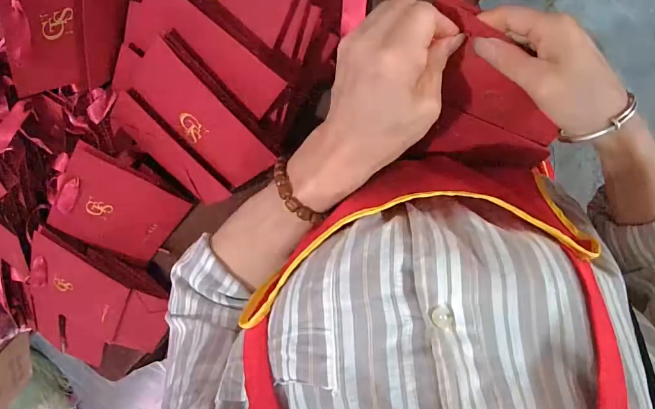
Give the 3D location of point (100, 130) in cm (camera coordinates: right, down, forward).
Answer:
(-24.4, -7.1, 36.3)

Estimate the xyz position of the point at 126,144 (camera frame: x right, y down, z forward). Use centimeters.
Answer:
(-21.1, -5.7, 36.9)

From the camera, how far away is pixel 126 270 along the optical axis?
1.415ft

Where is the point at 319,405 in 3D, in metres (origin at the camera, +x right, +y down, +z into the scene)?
(-0.006, 0.088, 0.157)

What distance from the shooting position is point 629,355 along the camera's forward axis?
14.6cm

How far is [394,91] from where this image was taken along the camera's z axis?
0.649ft

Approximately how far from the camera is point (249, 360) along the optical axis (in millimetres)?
200

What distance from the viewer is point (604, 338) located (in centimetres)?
14.6

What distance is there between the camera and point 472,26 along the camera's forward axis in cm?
21.7

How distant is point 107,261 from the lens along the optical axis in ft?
1.405

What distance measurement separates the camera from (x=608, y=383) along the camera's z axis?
130mm

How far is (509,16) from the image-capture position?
19.7cm
